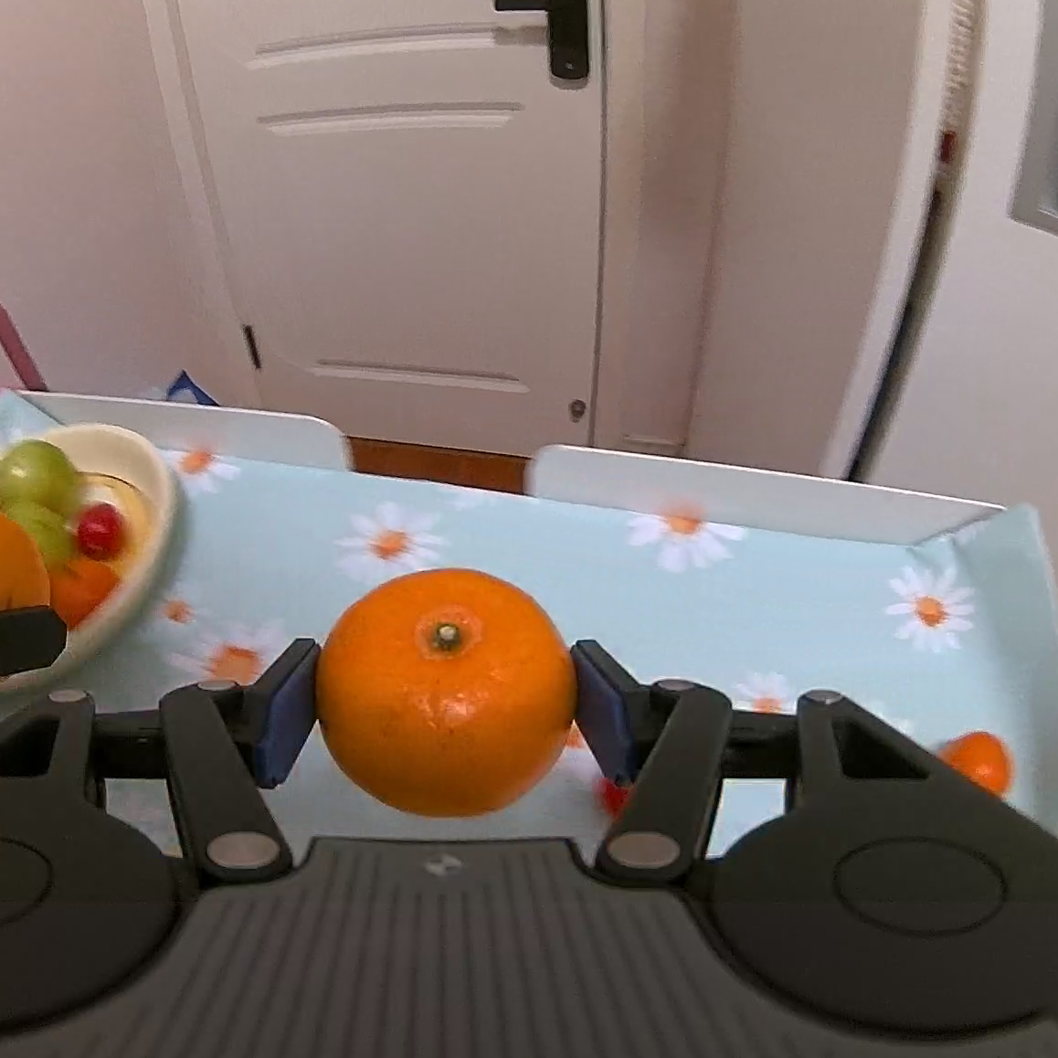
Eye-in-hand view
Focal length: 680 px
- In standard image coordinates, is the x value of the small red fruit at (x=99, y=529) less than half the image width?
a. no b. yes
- b
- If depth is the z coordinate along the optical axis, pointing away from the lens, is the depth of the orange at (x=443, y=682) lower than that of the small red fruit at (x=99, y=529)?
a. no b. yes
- b
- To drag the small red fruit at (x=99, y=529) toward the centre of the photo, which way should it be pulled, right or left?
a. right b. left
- a
